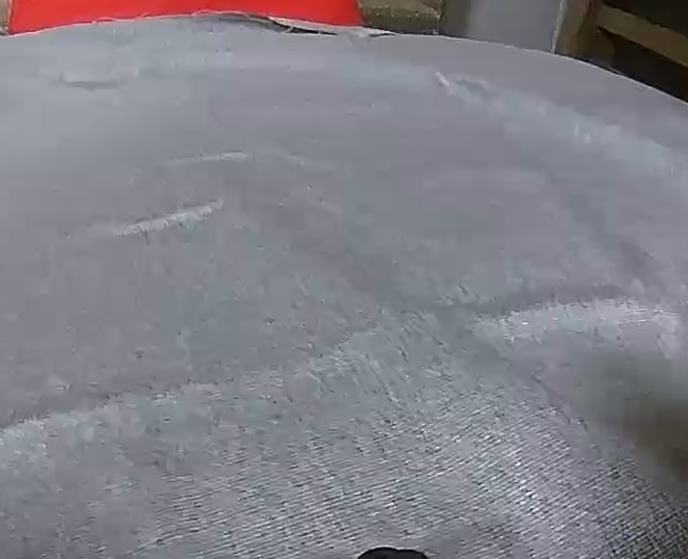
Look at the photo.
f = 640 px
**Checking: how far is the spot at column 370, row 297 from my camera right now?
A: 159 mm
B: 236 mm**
B

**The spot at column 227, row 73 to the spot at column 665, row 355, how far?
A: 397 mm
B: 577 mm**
A

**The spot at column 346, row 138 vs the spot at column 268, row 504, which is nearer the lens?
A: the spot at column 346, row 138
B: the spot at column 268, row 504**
B

